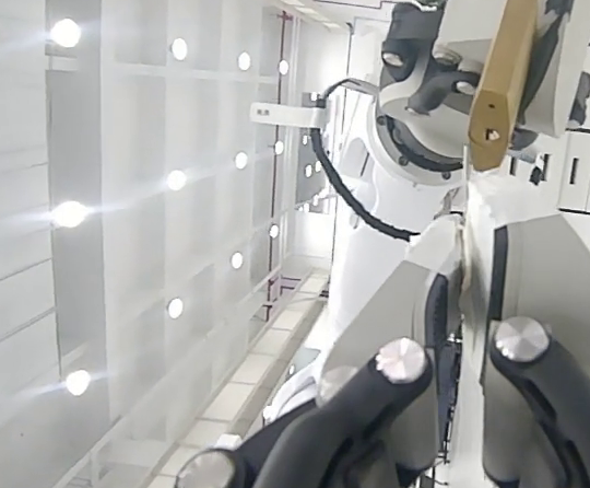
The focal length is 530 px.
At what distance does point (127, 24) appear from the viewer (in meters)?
4.62

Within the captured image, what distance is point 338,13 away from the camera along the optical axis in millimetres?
6308

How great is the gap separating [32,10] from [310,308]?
403.3 centimetres

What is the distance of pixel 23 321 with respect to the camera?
420.6 centimetres

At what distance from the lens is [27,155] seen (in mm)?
4049

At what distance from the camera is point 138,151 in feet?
16.11

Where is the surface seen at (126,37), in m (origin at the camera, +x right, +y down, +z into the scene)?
(-1.336, -1.698, 4.639)

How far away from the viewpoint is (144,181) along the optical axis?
197.55 inches

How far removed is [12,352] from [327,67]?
14.393ft

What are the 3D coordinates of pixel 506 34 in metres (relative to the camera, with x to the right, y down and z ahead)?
(0.054, -0.055, 0.124)

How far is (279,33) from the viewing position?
21.392ft

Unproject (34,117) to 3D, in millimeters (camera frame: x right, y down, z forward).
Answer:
(-1732, -876, 4040)

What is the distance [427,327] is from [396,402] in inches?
0.75

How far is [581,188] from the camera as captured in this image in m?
1.80

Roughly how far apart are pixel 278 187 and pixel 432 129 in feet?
21.27

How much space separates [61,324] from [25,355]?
37.2 cm

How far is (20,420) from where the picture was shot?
4278mm
